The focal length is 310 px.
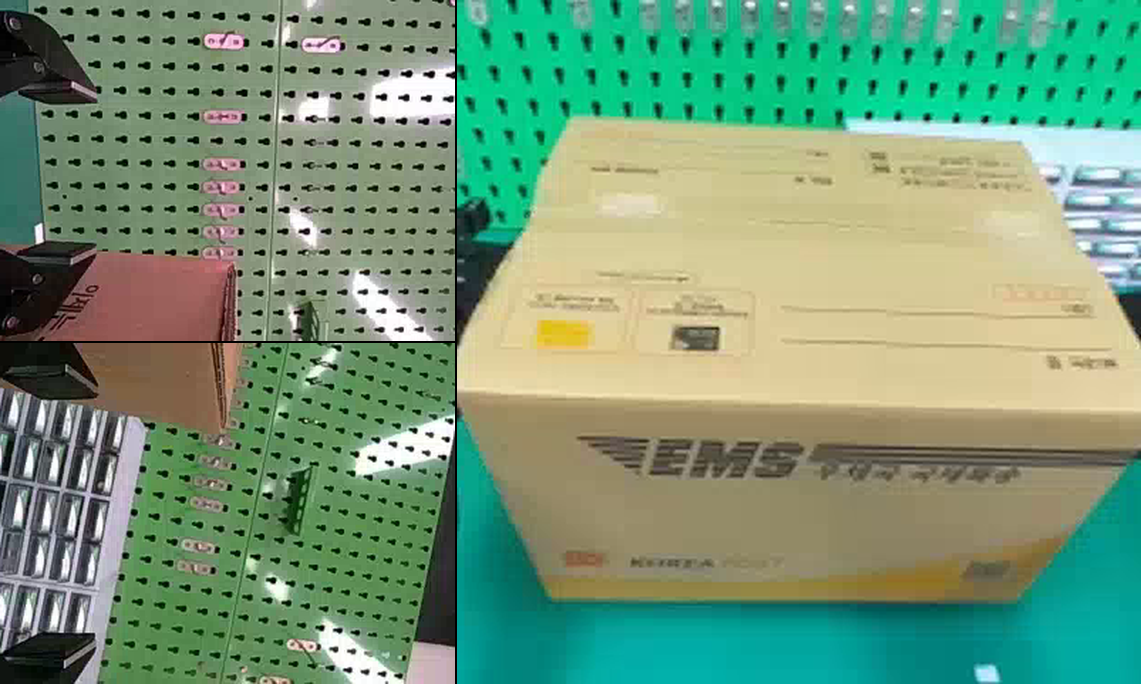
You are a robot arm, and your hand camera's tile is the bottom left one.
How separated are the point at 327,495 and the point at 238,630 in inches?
15.78

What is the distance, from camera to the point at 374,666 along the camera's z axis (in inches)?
30.53

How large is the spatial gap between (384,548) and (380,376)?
1.472ft

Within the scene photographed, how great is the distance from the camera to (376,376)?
0.768 metres

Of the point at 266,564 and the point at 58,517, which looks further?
the point at 266,564

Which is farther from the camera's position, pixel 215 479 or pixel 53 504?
pixel 215 479

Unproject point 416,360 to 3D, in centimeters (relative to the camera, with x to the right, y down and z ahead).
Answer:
(50.0, -40.6, 77.7)

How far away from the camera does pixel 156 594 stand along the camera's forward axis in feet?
2.373

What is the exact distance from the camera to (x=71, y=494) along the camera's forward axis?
0.559 meters

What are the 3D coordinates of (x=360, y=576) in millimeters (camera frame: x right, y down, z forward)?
(344, 164, 767)

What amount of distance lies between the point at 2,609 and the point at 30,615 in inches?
1.78

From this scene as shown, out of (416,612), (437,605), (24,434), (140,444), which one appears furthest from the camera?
(437,605)

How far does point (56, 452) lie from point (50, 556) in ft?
0.592

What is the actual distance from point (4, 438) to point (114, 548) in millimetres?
265

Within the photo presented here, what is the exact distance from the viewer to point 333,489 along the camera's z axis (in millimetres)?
761

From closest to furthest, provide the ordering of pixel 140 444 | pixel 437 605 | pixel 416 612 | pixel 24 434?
pixel 24 434 < pixel 140 444 < pixel 416 612 < pixel 437 605

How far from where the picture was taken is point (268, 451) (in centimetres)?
74.6

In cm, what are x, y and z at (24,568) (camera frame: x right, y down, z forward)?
(-34.9, 9.5, 55.1)

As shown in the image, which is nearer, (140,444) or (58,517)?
(58,517)

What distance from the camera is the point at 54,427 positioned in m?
0.555

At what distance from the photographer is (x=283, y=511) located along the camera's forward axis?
750mm

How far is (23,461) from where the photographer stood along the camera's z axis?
21.46 inches

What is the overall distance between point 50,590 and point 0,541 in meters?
0.117
